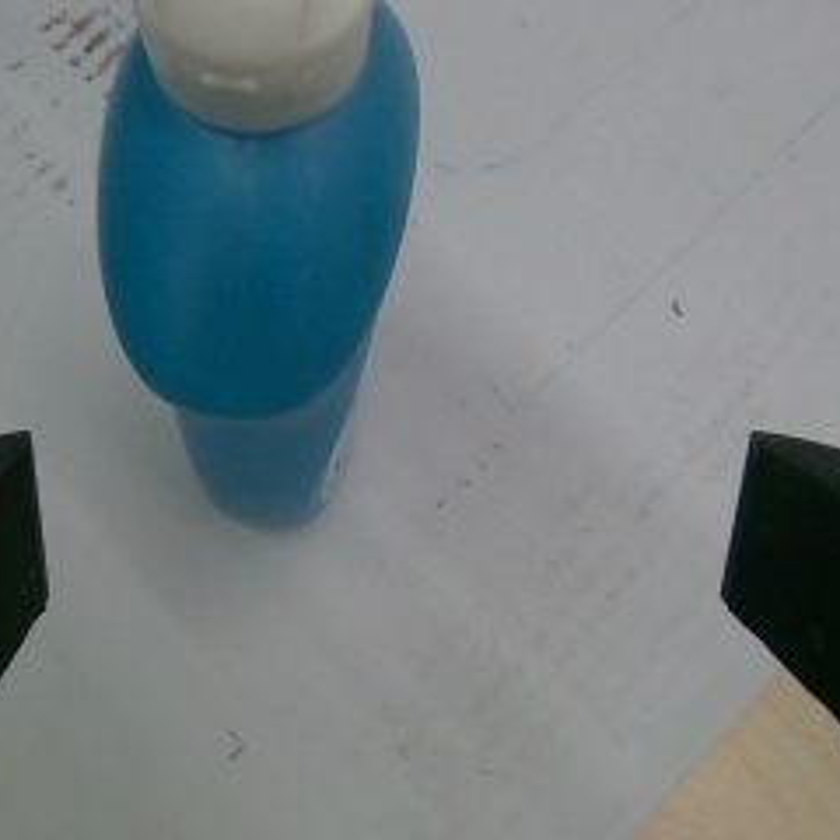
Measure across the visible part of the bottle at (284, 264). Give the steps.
Real size ≈ 4.8 cm
Endpoints: (103, 264), (393, 264)
Size in the image = 393 - 103 = 290 px
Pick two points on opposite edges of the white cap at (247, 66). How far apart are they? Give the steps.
Real size ≈ 2.9 cm
Endpoints: (152, 66), (362, 66)
Size in the image = 362 - 152 = 210 px
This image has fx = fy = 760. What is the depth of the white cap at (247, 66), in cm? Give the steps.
Distance from the camera = focal length * real size / size in the image = 760 * 2.9 / 210 = 10.5 cm
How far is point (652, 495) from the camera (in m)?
0.269
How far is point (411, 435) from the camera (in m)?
0.275
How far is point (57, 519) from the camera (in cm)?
26.7
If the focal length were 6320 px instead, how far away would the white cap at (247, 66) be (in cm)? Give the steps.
Distance from the camera = focal length * real size / size in the image = 6320 * 2.9 / 210 = 87.3 cm
